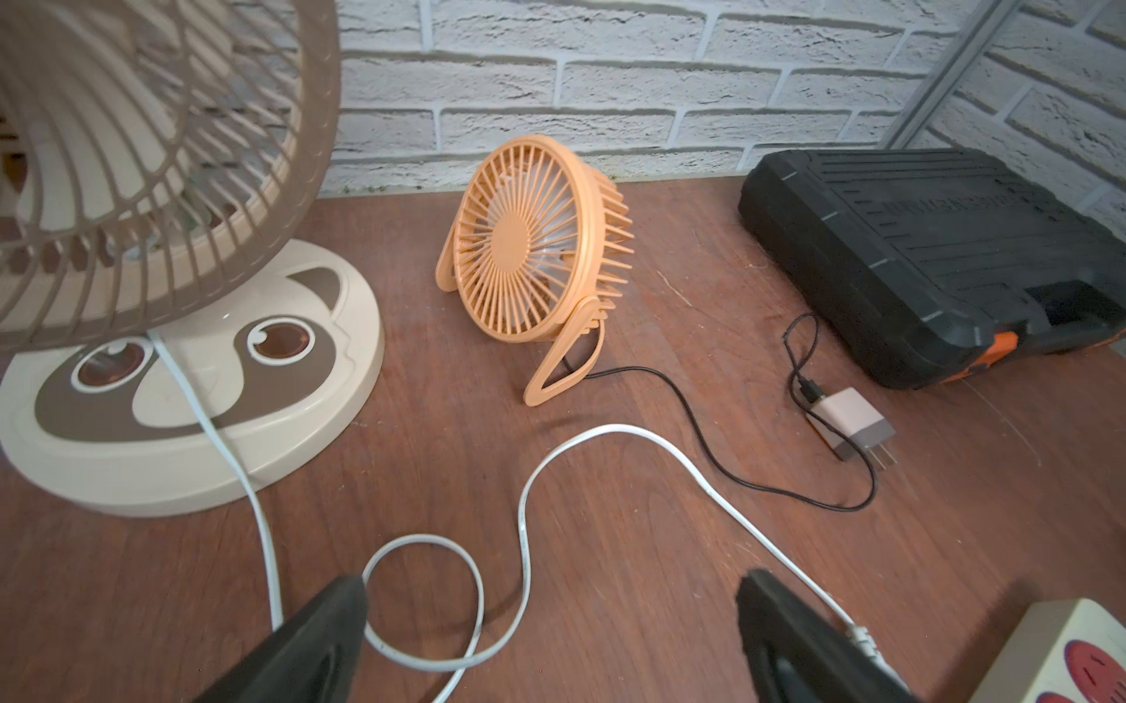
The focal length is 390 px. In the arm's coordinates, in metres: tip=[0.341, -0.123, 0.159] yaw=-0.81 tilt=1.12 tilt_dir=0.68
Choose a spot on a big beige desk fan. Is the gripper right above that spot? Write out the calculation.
Big beige desk fan: pixel (170, 103)
Spot straight below the gripper: (510, 635)
Gap right in the picture ≈ -0.152 m
Gap up in the picture ≈ 0.149 m
Picture right, in the arm's axes = (cos(yaw), sin(yaw)) = (cos(-0.81), sin(-0.81)) = (0.689, -0.724)
Picture up, in the arm's axes = (-sin(yaw), cos(yaw)) = (0.724, 0.689)
Move = gap right · picture right + gap up · picture up = -0.152 · (0.689, -0.724) + 0.149 · (0.724, 0.689) = (0.003, 0.213) m
Target = tip + move = (0.341, -0.123) + (0.003, 0.213) = (0.344, 0.090) m
Length of the move = √(0.003² + 0.213²) = 0.213 m
Lined up (within 0.02 m)? 0.213 ≥ 0.02, so no
